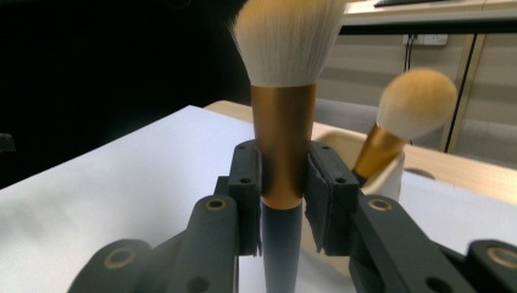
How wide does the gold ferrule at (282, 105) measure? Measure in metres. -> 0.016m
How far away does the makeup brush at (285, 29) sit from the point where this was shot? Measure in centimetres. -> 6.7cm
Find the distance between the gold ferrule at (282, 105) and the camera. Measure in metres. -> 0.075m
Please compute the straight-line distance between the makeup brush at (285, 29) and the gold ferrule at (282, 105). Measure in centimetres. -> 2.0cm
